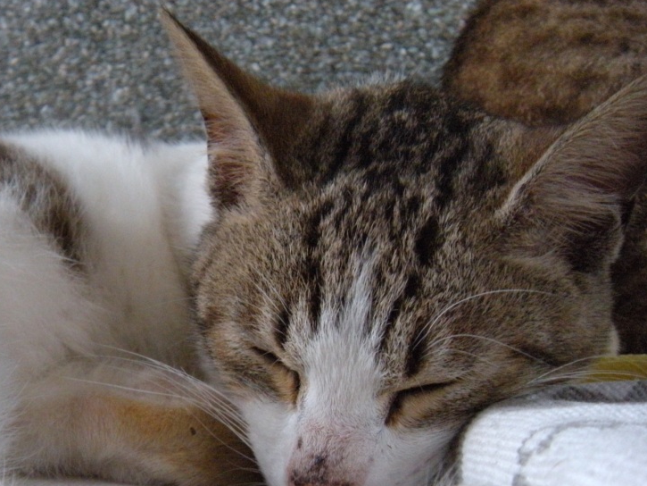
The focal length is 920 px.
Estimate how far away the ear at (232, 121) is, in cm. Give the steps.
Opposite edges: (164, 7), (219, 212)
Actual size: about 5.7 cm
Apparent size = sqrt((219 - 164)^2 + (212 - 7)^2) = 212 px
Distance = focal length * actual size / apparent size = 920 * 5.7 / 212 = 24.7 cm
